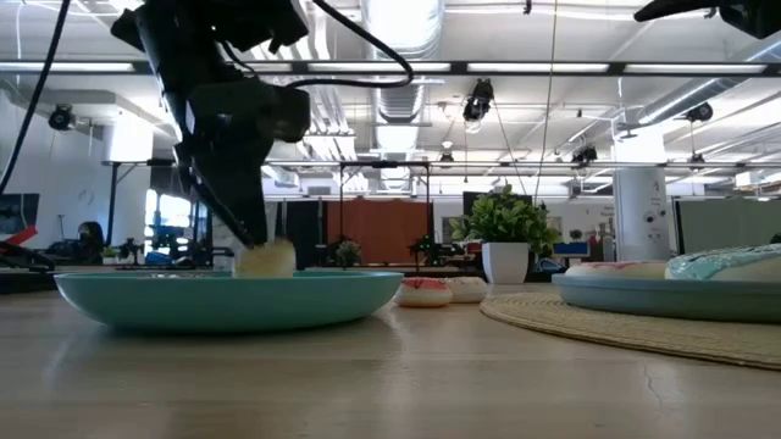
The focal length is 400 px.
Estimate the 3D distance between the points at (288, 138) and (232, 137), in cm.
9.5
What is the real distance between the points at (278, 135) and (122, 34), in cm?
14.6
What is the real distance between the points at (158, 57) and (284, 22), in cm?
10.3
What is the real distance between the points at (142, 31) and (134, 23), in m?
0.014
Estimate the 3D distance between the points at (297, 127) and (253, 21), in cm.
9.1
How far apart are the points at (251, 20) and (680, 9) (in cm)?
35.6
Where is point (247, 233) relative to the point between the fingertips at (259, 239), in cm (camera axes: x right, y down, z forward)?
-1.3, -0.5, 0.9
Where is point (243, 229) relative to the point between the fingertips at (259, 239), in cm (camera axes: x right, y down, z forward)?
-1.6, -0.8, 0.8
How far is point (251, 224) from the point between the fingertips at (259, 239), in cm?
2.2
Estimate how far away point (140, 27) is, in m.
0.320
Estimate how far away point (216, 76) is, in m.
0.247
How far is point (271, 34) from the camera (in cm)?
33.3
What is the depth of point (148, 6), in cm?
31.1
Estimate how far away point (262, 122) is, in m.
0.350
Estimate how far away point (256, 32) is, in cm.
32.3
